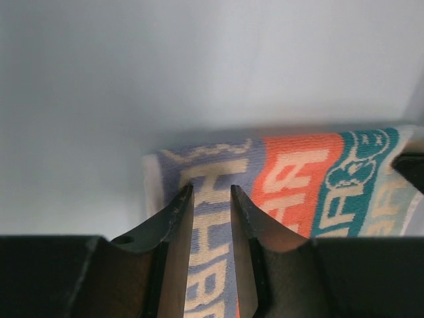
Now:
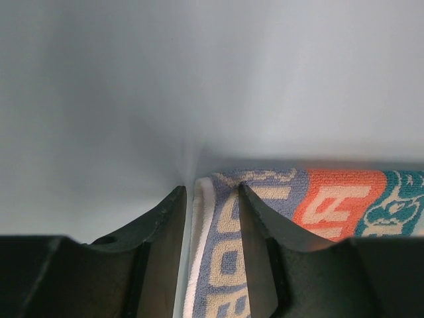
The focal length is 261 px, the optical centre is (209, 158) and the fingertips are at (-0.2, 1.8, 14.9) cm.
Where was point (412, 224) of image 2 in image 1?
[371, 183]
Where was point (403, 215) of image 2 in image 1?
[362, 175]
